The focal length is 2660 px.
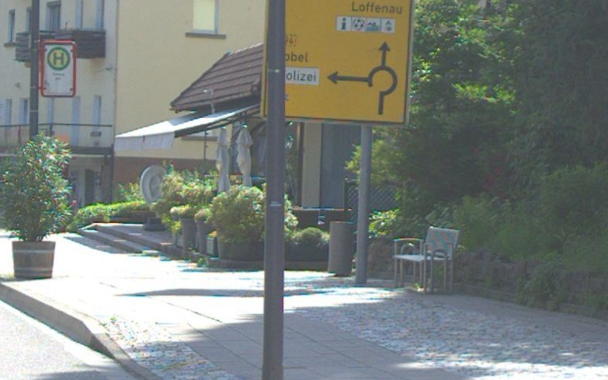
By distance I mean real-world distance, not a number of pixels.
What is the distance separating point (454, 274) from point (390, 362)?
11.6 meters

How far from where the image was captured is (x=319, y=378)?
2032 cm

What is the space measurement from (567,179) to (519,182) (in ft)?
12.8

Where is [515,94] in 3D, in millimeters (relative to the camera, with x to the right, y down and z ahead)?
(3008, -1342, 37998)

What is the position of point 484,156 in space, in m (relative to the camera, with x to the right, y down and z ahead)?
(2.67, -0.49, 39.61)

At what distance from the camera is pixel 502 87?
37.7 metres

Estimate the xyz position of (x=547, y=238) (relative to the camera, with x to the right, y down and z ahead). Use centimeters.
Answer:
(300, 60, 3305)

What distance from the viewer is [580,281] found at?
97.5 ft

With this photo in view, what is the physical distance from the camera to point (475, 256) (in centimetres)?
3350

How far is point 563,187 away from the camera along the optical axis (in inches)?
1332

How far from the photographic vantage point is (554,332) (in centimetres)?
2517

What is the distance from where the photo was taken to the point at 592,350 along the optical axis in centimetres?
2303

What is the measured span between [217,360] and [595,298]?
26.5ft

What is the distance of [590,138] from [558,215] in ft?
5.90

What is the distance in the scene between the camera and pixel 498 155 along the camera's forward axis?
3933 cm

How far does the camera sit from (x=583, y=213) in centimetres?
3190
